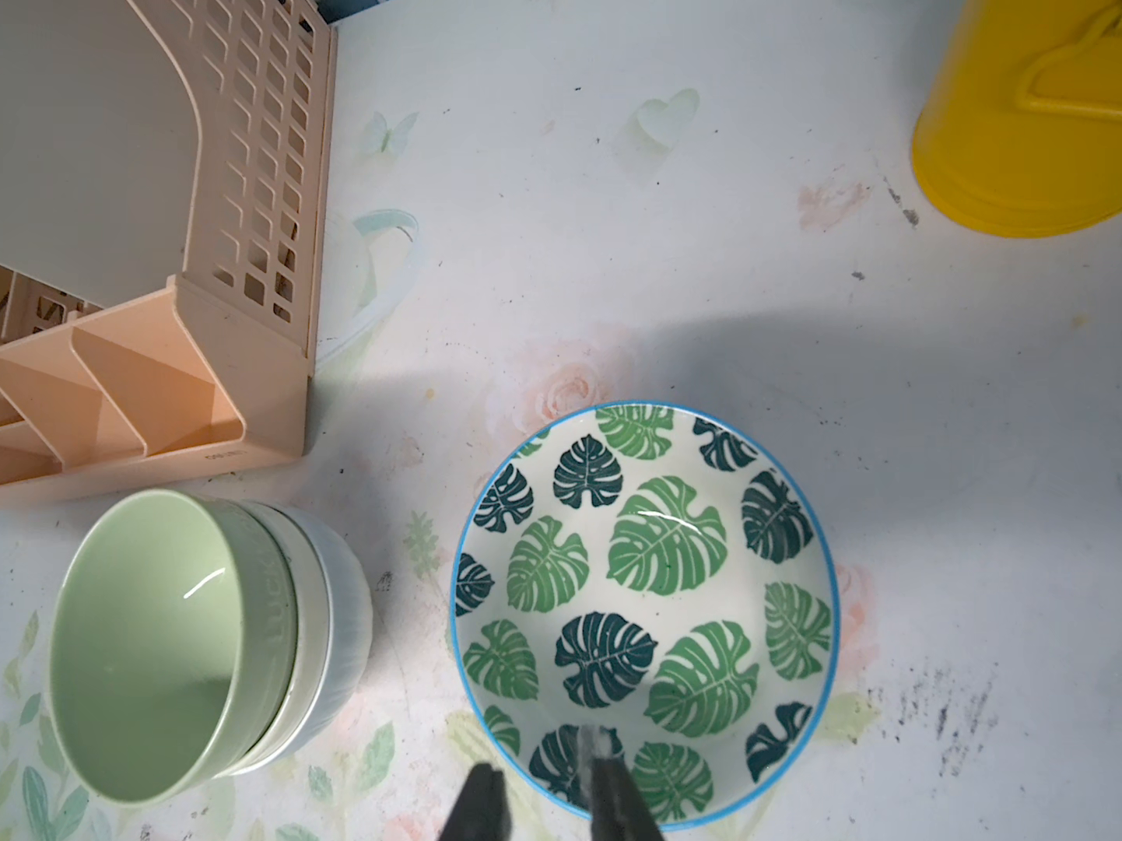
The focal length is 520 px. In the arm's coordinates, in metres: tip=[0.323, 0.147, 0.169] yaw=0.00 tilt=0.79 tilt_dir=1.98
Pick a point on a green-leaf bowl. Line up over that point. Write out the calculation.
Green-leaf bowl: at (645, 604)
Where the gripper would land: (647, 699)
Offset right in the image ≈ 0.000 m
Offset up in the image ≈ 0.034 m
Image right, in the arm's axes = (cos(yaw), sin(yaw)) = (cos(0.00), sin(0.00)) = (1.000, 0.000)
Image up, in the arm's axes = (-sin(yaw), cos(yaw)) = (0.000, 1.000)
Move = offset right × image right + offset up × image up = 0.000 × (1.000, 0.000) + 0.034 × (0.000, 1.000) = (0.000, 0.034) m
Target = tip + move = (0.323, 0.147) + (0.000, 0.034) = (0.323, 0.181) m
Distance to move = √(0.000² + 0.034²) = 0.034 m
Lined up before the move (within 0.02 m)? 0.034 ≥ 0.02, so no
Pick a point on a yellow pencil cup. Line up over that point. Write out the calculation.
Yellow pencil cup: at (1041, 119)
Where the gripper would land: (647, 699)
Offset right in the image ≈ 0.144 m
Offset up in the image ≈ 0.184 m
Image right, in the arm's axes = (cos(yaw), sin(yaw)) = (cos(0.00), sin(0.00)) = (1.000, 0.000)
Image up, in the arm's axes = (-sin(yaw), cos(yaw)) = (0.000, 1.000)
Move = offset right × image right + offset up × image up = 0.144 × (1.000, 0.000) + 0.184 × (0.000, 1.000) = (0.144, 0.184) m
Target = tip + move = (0.323, 0.147) + (0.144, 0.184) = (0.467, 0.331) m
Distance to move = √(0.144² + 0.184²) = 0.234 m
Lined up before the move (within 0.02 m)? 0.234 ≥ 0.02, so no
